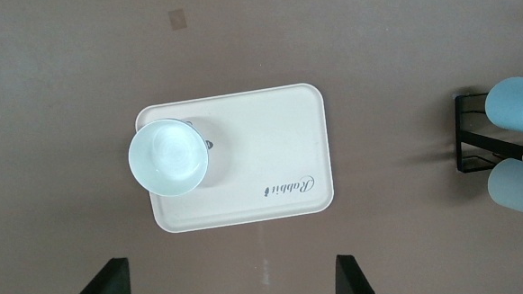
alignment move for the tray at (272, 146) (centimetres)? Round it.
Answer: right 4cm, up 0cm
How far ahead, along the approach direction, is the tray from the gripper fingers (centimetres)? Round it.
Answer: 42cm
